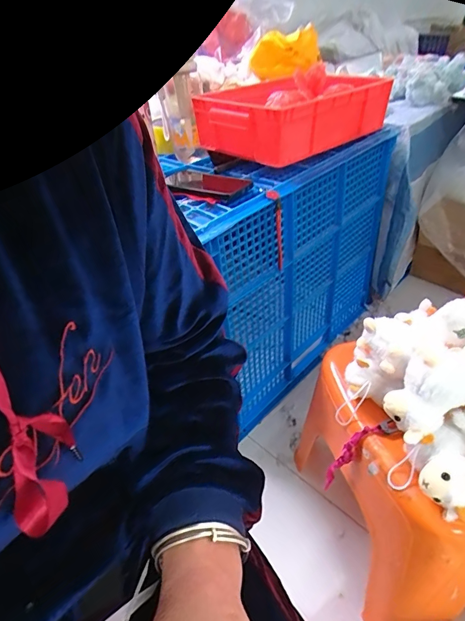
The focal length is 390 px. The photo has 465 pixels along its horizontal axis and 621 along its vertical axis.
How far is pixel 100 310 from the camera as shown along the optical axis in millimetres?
255

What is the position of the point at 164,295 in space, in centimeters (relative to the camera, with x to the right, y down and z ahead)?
(-5.4, -1.2, 31.0)

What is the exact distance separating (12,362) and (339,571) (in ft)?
2.344

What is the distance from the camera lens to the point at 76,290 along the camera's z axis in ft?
0.773

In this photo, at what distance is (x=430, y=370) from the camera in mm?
439

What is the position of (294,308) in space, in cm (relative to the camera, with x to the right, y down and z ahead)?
(13.4, -0.5, 83.5)

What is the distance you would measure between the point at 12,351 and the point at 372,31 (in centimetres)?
178.1

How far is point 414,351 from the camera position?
478mm

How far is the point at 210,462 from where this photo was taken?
30.6 centimetres

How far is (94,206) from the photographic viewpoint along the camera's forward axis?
0.764 feet

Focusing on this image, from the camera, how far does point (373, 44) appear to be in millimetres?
1439

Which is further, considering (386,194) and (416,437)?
(386,194)

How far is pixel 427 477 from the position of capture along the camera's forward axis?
1.382ft

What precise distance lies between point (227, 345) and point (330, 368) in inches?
10.87

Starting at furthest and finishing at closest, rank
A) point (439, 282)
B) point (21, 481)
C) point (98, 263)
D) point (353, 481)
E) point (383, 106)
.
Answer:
point (439, 282)
point (383, 106)
point (353, 481)
point (98, 263)
point (21, 481)

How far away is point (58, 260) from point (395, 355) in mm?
404

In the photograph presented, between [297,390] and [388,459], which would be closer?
[388,459]

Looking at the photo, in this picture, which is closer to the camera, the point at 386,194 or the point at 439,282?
the point at 386,194

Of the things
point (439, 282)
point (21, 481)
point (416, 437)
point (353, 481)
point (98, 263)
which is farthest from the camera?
point (439, 282)

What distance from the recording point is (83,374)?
0.809 ft

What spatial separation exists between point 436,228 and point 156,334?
38.43 inches

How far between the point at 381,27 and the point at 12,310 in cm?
176.1

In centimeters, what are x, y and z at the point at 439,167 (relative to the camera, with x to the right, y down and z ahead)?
(53.9, -37.2, 101.5)
